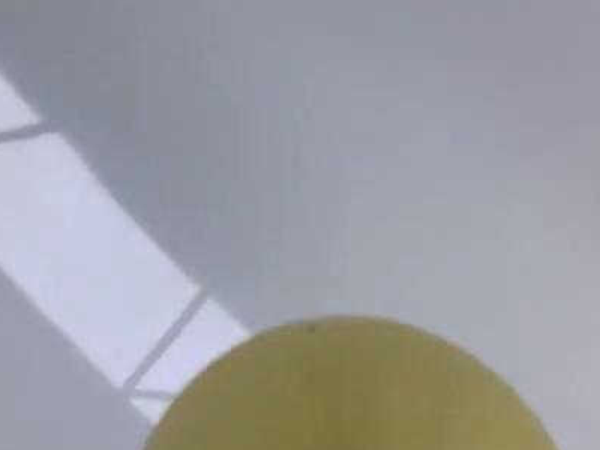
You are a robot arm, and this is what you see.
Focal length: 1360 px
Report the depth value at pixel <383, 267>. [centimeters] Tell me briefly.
From where the picture was taken, pixel <383, 267> is about 21.1 cm away.
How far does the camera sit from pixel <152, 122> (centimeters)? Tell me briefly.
From the viewpoint of this photo, pixel <152, 122> is 22.7 cm away.
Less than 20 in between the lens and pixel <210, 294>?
yes
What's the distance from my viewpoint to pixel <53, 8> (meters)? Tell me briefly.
Seen from the camera, pixel <53, 8> lies at a depth of 0.233 m.
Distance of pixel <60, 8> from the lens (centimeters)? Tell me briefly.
In camera coordinates, pixel <60, 8> has a depth of 23.2 cm.
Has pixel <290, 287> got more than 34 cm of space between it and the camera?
no
